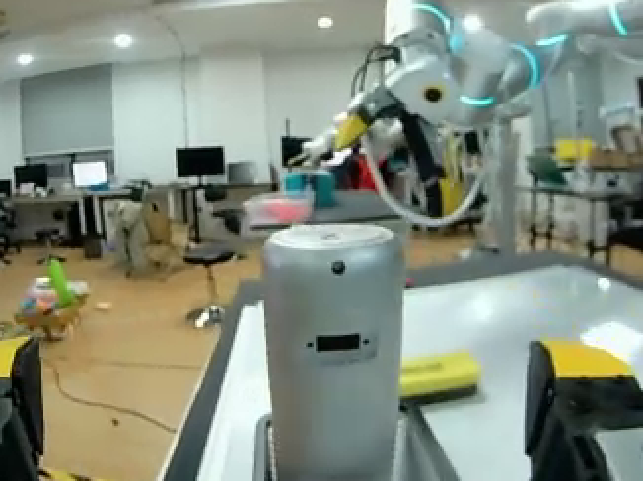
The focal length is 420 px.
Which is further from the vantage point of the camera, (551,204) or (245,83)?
(245,83)

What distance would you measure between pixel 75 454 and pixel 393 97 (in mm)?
1561

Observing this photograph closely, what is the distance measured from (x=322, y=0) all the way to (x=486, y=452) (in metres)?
4.161

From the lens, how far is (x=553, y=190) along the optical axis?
217.9 centimetres

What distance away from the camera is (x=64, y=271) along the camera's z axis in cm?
356.4

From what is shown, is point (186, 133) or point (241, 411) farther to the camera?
point (186, 133)

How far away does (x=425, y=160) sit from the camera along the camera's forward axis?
1.635 ft

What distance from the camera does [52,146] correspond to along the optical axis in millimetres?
4368

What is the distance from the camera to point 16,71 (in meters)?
3.987

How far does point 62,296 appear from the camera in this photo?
7.064 feet

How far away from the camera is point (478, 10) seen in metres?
4.007

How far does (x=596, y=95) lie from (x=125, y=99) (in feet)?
21.006

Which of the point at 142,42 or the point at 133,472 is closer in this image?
the point at 133,472

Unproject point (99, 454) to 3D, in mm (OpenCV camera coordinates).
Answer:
(-772, 826, 1233)

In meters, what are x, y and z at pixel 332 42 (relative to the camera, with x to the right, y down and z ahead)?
(0.167, -2.515, 4.914)

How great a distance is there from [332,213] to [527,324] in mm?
1324

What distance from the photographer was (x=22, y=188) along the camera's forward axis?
425.9cm

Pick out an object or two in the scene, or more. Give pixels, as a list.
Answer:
- probe (334, 340)
